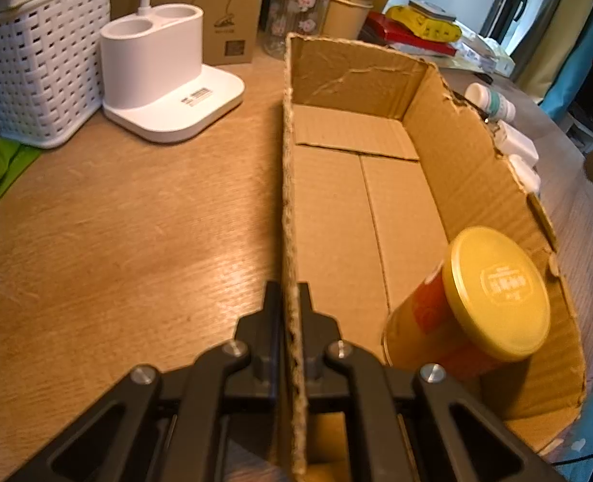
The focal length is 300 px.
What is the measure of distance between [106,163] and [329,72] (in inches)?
7.16

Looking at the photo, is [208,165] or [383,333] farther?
[208,165]

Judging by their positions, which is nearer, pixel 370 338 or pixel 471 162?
pixel 370 338

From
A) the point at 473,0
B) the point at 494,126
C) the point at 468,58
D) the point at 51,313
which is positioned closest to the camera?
the point at 51,313

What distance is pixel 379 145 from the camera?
0.720ft

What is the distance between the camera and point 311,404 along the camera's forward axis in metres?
0.070

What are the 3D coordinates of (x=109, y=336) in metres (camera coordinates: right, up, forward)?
(-0.087, -0.047, 0.113)

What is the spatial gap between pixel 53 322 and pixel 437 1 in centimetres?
285.0

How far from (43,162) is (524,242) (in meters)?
0.309

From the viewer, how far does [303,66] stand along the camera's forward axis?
7.95 inches

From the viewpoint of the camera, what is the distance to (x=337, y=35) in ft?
0.968

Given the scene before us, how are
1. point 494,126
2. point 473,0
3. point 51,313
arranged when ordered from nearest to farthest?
point 51,313
point 494,126
point 473,0

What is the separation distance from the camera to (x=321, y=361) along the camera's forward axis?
0.259 ft

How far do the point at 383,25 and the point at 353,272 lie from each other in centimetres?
41.2

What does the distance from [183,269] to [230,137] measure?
0.106 m

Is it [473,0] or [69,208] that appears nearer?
[69,208]

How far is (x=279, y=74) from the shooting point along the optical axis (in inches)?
10.55

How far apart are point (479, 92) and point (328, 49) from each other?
24.5cm

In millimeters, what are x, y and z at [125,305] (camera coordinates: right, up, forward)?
(-82, -33, 124)

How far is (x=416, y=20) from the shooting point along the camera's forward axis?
353 mm

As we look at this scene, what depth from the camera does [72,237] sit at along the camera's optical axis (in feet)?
0.433

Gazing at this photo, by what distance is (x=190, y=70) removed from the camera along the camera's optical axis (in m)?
0.202

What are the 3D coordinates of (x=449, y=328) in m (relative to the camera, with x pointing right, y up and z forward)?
(0.054, -0.032, 0.090)
